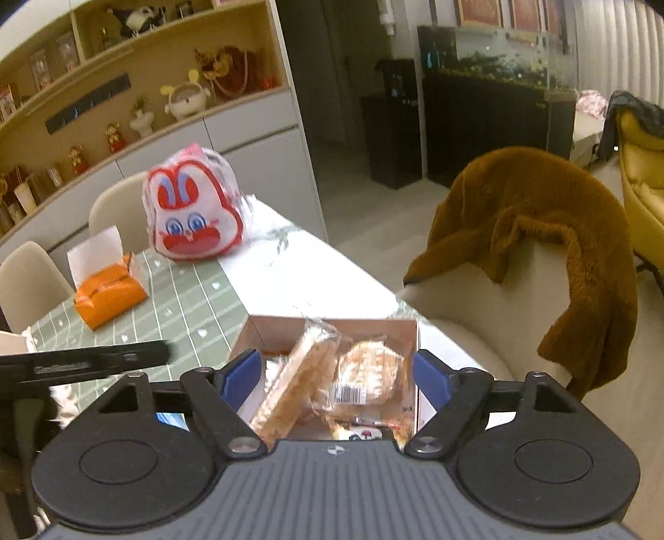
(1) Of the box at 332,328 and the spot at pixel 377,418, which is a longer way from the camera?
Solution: It's the box at 332,328.
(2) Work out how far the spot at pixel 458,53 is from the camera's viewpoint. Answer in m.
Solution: Somewhere near 1.531 metres.
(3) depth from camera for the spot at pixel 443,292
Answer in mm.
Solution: 713 millimetres or so.
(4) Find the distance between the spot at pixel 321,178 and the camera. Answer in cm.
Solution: Maybe 262.1 centimetres.
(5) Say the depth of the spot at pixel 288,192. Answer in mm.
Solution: 1475 millimetres.
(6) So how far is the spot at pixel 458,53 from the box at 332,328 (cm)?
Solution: Looks like 214.4 centimetres.
